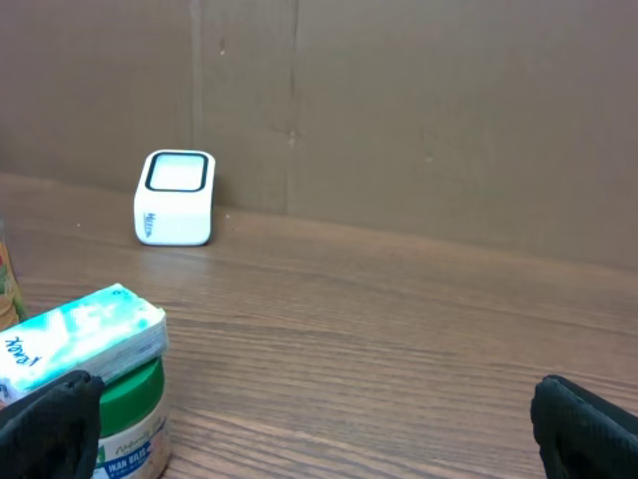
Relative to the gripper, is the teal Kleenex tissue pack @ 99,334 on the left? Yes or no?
Yes
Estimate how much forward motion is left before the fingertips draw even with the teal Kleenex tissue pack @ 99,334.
104 mm
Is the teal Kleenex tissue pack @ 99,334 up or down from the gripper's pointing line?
Down
